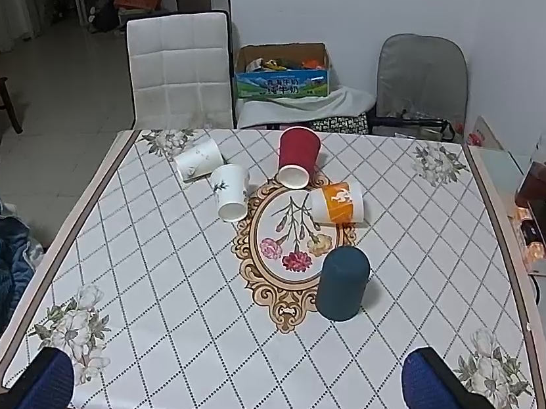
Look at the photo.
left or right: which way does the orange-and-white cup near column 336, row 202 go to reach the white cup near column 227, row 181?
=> left
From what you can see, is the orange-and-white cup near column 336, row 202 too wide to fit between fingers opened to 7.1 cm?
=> Yes
